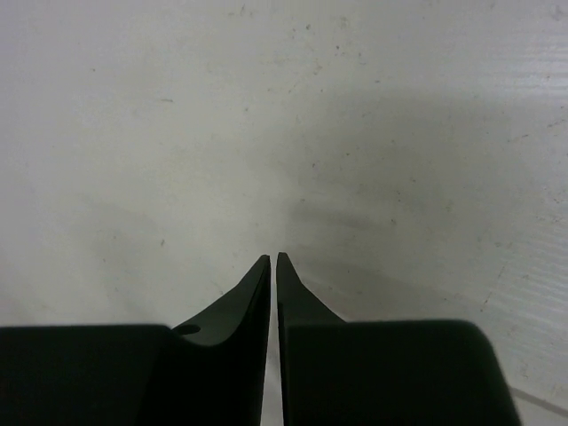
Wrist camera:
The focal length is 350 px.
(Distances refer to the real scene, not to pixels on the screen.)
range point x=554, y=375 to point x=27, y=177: 389 millimetres
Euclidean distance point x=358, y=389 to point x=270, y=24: 152 millimetres
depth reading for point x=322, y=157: 146 millimetres
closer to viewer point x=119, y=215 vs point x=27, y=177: point x=119, y=215
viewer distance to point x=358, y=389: 30 millimetres
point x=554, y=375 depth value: 115 millimetres
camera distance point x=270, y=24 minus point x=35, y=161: -151 millimetres
